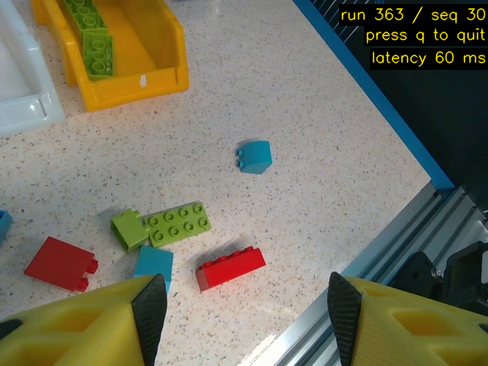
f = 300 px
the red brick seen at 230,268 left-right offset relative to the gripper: left 1.7 cm
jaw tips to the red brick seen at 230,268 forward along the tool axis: 14.9 cm
